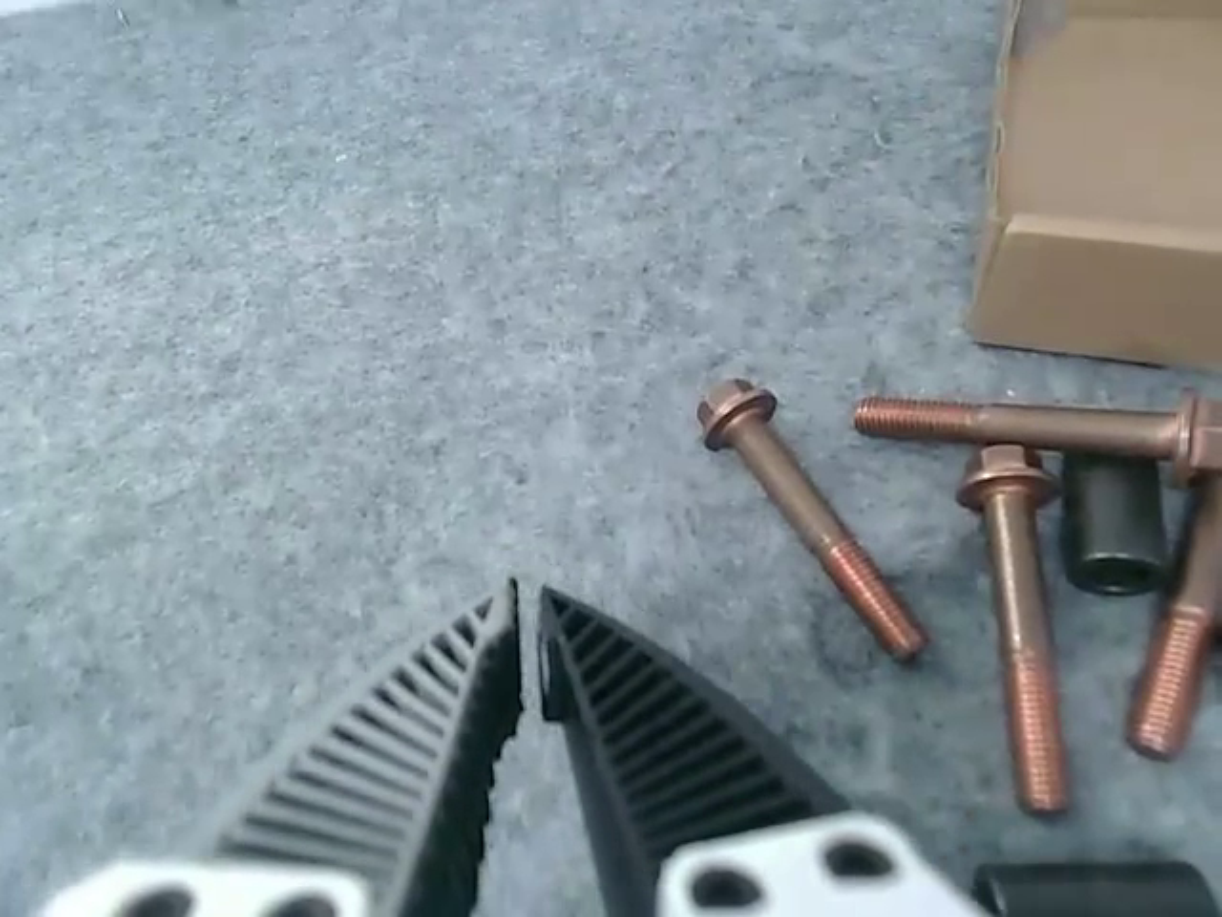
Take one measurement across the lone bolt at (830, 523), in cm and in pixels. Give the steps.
Actual span ≈ 6.4 cm
Edges: (712, 389), (912, 615)
Span in the image = √((912 - 712)² + (615 - 389)²) = 302 px
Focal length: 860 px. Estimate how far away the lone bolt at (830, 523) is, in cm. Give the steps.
Depth = focal length · actual span / span in the image = 860 · 6.4 / 302 = 18.2 cm
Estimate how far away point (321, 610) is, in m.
0.20
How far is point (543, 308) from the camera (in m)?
0.23
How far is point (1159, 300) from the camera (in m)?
0.19
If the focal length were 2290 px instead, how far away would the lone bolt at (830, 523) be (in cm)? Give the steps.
Depth = focal length · actual span / span in the image = 2290 · 6.4 / 302 = 48.5 cm
